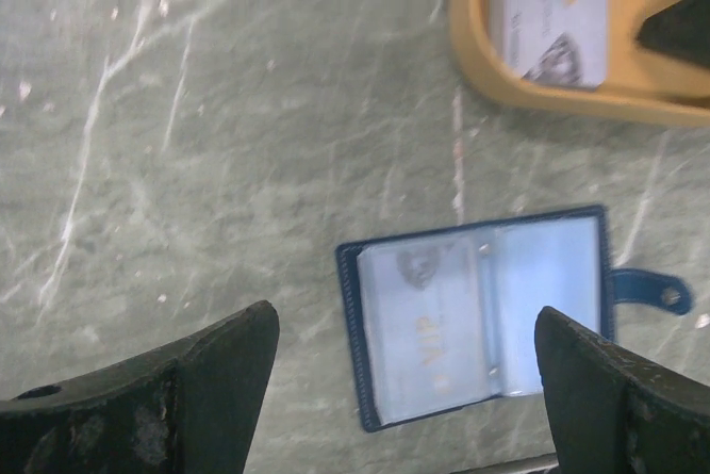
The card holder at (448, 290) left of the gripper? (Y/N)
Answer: N.
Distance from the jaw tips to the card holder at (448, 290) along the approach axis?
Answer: 59 millimeters.
